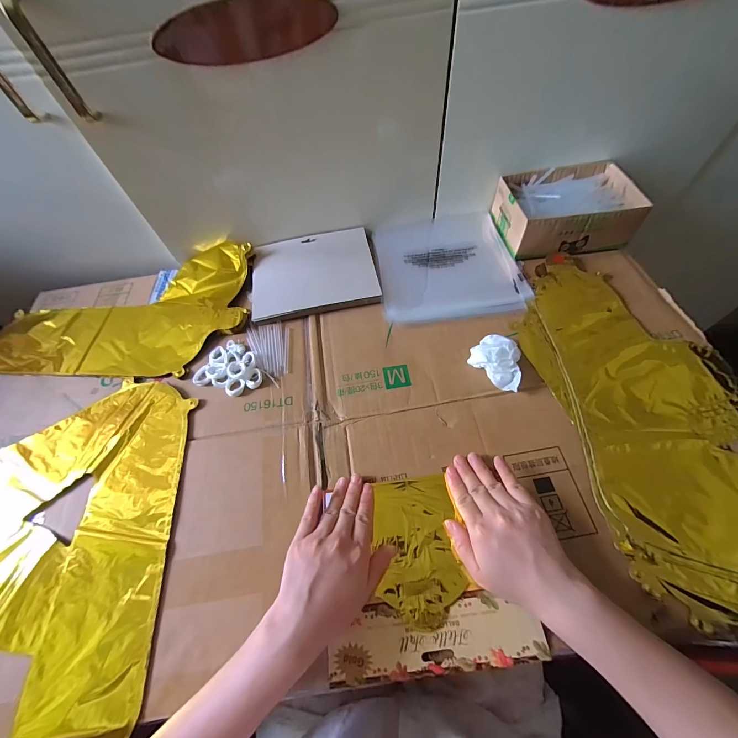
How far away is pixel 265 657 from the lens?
0.250 metres

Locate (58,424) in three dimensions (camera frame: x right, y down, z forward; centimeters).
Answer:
(-40.8, 7.3, 43.0)

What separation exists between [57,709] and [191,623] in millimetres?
125

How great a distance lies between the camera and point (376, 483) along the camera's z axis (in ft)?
1.212

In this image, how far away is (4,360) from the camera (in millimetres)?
503

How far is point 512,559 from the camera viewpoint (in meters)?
0.289

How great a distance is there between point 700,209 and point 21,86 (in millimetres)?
1502

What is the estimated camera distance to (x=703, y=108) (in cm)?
49.9

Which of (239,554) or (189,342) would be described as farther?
(189,342)

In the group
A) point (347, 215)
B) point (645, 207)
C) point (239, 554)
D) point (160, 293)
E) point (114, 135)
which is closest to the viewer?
point (239, 554)

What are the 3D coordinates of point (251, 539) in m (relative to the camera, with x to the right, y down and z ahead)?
(-0.126, 0.182, 0.349)

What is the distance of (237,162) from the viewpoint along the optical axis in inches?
22.81

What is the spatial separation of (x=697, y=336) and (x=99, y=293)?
3.030 feet

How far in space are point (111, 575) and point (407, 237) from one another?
0.609 m

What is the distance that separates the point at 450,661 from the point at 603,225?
58.0 cm

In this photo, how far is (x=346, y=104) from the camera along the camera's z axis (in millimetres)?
607

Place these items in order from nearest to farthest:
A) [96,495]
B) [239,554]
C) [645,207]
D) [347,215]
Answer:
[239,554] < [96,495] < [645,207] < [347,215]

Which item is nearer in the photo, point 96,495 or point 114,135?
point 96,495

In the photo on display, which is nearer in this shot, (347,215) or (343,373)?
(343,373)

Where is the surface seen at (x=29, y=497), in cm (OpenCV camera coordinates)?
(-39.9, 15.1, 38.4)

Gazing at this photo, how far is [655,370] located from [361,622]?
17.47 inches

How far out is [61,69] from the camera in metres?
0.347

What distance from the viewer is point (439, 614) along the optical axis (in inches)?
12.00
